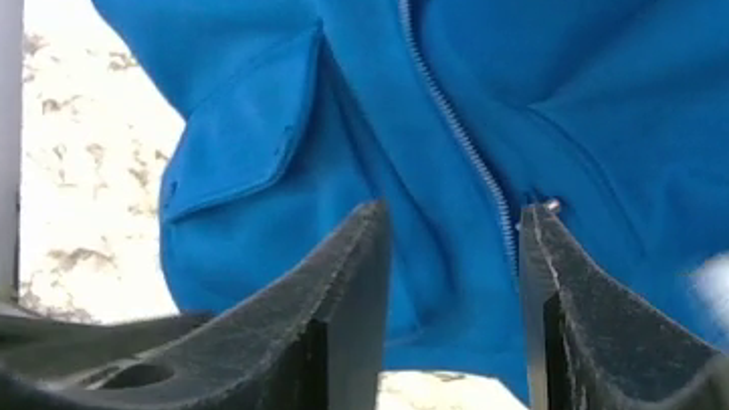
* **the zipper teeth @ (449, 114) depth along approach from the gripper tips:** 149 mm.
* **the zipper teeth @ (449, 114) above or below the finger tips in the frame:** Above.
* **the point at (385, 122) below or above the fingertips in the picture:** Above.
